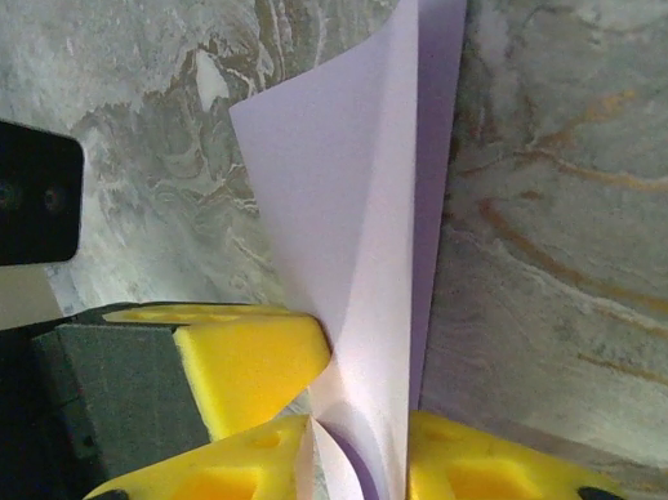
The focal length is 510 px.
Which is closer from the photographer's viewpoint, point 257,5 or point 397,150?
point 397,150

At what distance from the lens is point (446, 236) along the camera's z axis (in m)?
0.096

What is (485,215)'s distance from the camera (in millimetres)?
87

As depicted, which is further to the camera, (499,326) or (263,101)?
(263,101)

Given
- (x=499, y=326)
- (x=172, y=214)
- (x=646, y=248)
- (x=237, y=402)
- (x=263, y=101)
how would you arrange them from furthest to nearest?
(x=172, y=214) → (x=263, y=101) → (x=237, y=402) → (x=499, y=326) → (x=646, y=248)

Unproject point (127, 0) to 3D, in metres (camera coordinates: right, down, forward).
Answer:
(-0.079, -0.096, 0.193)

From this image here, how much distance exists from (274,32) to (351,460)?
0.362ft

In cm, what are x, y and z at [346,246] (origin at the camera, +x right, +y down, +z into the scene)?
(0.3, -0.1, 11.8)

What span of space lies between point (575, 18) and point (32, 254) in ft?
0.509

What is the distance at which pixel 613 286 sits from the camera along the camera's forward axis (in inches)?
2.82

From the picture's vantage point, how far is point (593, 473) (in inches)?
2.60

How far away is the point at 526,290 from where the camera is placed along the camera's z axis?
0.084 meters

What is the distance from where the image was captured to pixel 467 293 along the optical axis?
96 mm

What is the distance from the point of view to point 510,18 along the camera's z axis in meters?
0.072

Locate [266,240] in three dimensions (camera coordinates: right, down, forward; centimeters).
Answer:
(-2.1, -0.3, 15.8)

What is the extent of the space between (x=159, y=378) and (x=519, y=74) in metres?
0.096

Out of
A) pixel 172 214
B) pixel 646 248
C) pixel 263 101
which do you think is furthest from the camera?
pixel 172 214

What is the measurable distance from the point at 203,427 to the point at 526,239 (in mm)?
77

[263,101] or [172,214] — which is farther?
[172,214]

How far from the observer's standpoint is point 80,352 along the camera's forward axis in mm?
128

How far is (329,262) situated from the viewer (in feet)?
0.416

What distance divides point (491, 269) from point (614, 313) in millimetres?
22
